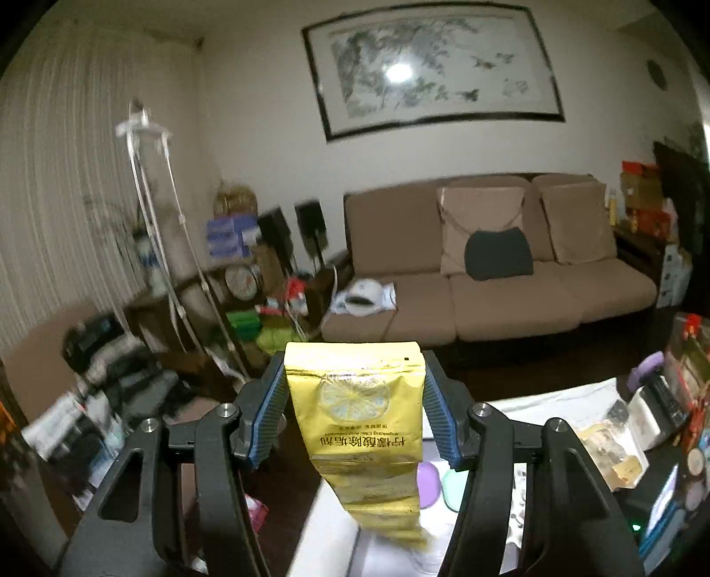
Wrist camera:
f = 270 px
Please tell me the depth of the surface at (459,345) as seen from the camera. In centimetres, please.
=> It's about 113.1 cm away.
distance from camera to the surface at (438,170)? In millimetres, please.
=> The camera is 1575 mm from the surface at (438,170).
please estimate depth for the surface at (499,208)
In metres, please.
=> Approximately 1.310 m.
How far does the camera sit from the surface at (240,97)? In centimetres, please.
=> Close to 157.5 cm.
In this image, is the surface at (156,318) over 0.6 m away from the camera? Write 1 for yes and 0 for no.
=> 1
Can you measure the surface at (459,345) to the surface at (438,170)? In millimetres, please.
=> They're about 1101 mm apart.
